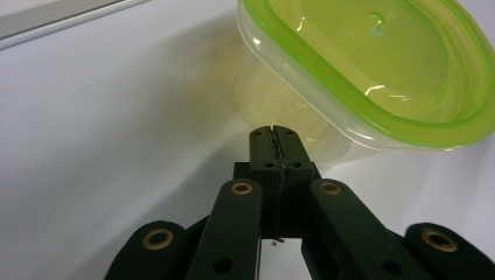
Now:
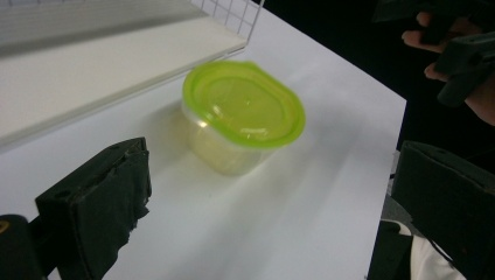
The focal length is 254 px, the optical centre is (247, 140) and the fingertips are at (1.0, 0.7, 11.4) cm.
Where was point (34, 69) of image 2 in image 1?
out of view
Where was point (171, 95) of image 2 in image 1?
[209, 5]
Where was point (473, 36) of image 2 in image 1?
out of view
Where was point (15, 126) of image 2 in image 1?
out of view
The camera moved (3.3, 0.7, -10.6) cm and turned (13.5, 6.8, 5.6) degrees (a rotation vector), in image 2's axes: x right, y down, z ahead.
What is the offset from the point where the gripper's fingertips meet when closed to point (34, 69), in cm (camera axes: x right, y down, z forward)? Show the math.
In image 1: out of view, so can't triangulate
Estimated depth ≈ 21.6 cm
Right of the camera ≈ -18.3 cm
Down from the camera ≈ -6.1 cm
Offset = (right, down, depth) − fingertips = (-18.3, -6.1, 21.6) − (1.0, 0.7, 11.4) = (-19.3, -6.8, 10.2) cm
Is that point where the fingertips would close? no
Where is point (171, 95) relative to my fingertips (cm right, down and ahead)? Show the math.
In image 1: (209, 5)
Lens distortion: small
Without the rotation = (209, 5) rotated by (-13.5, -6.8, -5.6) degrees = (173, 77)
Disparity in y = 77 − 95 = -18 px
Pixels from centre = 77 − 140 = -63 px
Depth = (focal length × move down − pixels from centre × move ahead) / disparity = (254 × 0.7 − (-63) × (-10.6)) / (-18) = (177.8 − 667.8) / (-18) = -490 / (-18) = 27.2 cm
Right of the camera = (x − centre x) × depth / focal length = (171 − 247) × 27.2 / 254 = -8.1 cm
Down from the camera = (y − centre y) × depth / focal length = (95 − 140) × 27.2 / 254 = -4.8 cm
Offset = (right, down, depth) − fingertips = (-8.1, -4.8, 27.2) − (1.0, 0.7, 11.4) = (-9.1, -5.5, 15.8) cm
Is that point where the fingertips would close? no
